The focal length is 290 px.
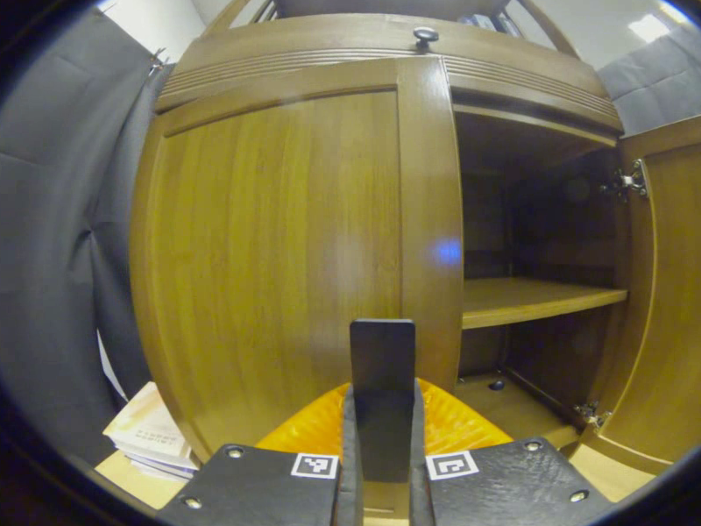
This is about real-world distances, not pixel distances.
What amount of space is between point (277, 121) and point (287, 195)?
6.4 cm

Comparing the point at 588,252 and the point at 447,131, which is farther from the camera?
the point at 588,252

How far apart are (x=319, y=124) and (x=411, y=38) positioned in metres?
0.192

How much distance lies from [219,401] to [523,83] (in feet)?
1.542

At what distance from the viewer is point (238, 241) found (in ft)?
0.591

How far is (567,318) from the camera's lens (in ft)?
1.200

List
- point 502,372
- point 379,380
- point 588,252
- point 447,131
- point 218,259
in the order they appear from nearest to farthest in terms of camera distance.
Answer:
point 379,380, point 447,131, point 218,259, point 588,252, point 502,372

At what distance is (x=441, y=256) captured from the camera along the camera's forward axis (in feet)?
0.488

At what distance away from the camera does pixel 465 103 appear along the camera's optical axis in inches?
8.56

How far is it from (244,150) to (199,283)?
11.6 cm

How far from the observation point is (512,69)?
20.2cm

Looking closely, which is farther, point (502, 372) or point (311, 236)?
point (502, 372)

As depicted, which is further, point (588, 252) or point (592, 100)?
point (588, 252)

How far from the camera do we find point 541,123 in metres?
0.217

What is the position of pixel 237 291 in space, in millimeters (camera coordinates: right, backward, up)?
(-79, -182, -23)

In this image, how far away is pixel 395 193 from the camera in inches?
6.11

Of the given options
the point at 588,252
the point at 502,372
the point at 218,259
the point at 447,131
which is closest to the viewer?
the point at 447,131

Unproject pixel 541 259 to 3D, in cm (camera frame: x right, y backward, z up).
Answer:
(36.4, -44.9, 0.1)

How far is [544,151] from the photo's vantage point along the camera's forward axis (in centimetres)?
29.6

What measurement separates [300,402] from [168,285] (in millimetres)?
148

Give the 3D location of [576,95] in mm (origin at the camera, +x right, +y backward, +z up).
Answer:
(278, -201, 237)

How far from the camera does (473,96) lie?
0.210 meters

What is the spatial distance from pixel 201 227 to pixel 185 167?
6.3 centimetres
